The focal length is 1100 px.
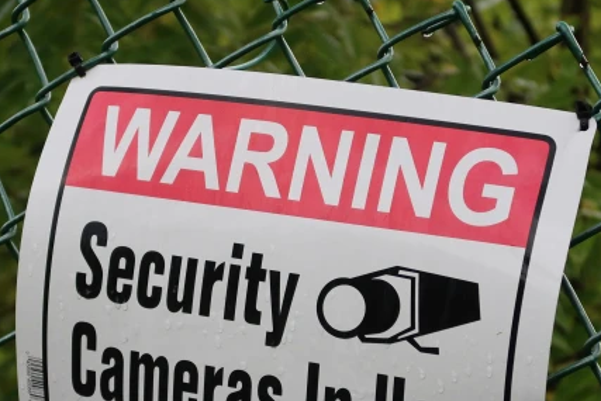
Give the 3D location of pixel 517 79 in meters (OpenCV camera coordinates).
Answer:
(0.55, -0.31, 2.88)

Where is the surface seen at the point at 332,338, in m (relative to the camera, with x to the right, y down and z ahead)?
(0.04, 0.17, 1.34)

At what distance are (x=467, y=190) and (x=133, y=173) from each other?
44cm

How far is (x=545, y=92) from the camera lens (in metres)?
2.62

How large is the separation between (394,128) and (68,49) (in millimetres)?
1328

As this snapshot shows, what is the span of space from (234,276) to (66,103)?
14.3 inches

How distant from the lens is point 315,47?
260 cm

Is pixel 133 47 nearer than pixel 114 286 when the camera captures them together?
No

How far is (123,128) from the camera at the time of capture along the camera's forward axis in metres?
1.48

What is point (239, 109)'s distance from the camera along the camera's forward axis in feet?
4.71

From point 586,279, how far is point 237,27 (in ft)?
3.52

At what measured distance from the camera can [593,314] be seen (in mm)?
2961

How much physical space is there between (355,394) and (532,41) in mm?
2160

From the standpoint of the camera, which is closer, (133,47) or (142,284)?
(142,284)

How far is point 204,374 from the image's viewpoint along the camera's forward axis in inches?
55.1

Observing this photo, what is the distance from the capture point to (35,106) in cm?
155

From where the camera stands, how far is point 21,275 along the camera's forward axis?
1.47 m

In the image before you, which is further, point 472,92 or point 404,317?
point 472,92

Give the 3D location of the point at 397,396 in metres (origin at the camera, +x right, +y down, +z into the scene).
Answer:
(0.12, 0.23, 1.31)

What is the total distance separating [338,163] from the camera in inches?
54.1

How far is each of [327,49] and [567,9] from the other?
1.23m
